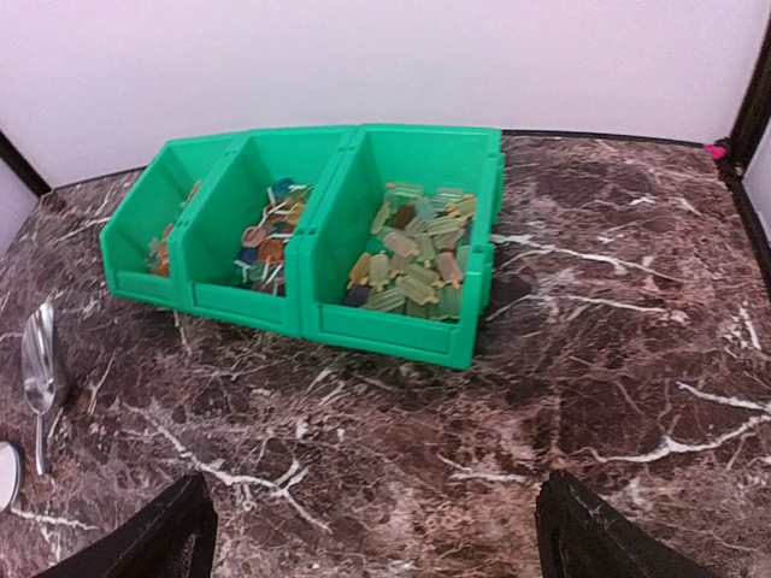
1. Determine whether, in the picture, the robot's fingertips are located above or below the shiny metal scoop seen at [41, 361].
below
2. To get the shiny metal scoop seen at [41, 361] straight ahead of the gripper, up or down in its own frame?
down
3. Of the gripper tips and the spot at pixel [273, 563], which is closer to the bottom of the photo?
the spot at pixel [273, 563]
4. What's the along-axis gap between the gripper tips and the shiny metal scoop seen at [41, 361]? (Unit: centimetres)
20.3 centimetres
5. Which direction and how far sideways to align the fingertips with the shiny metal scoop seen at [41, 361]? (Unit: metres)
0.351 metres left
